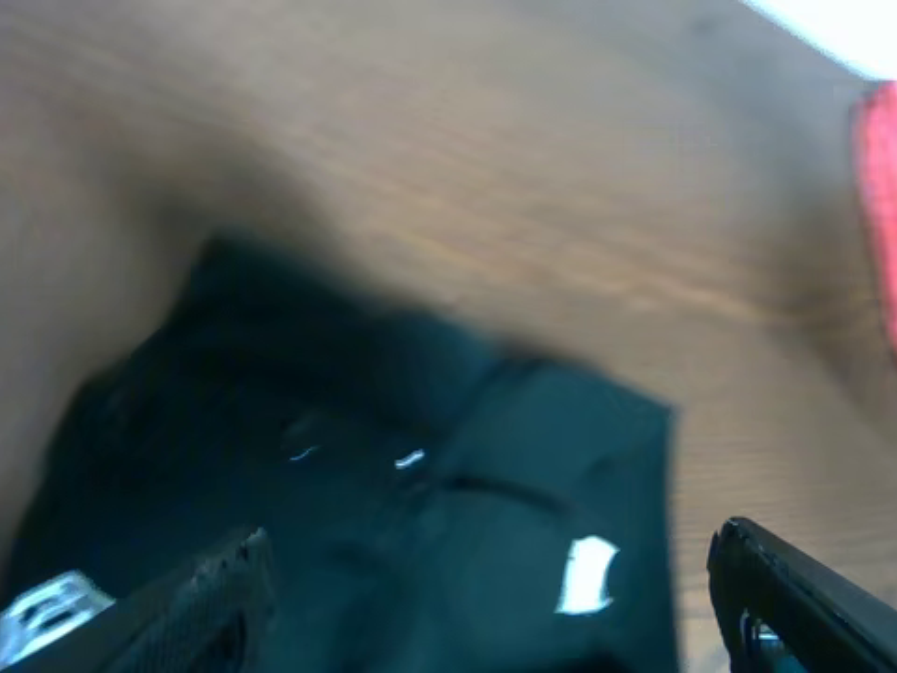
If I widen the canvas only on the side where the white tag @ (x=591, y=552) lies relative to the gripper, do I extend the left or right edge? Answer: right
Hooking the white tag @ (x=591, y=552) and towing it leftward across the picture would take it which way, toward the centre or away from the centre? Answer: toward the centre
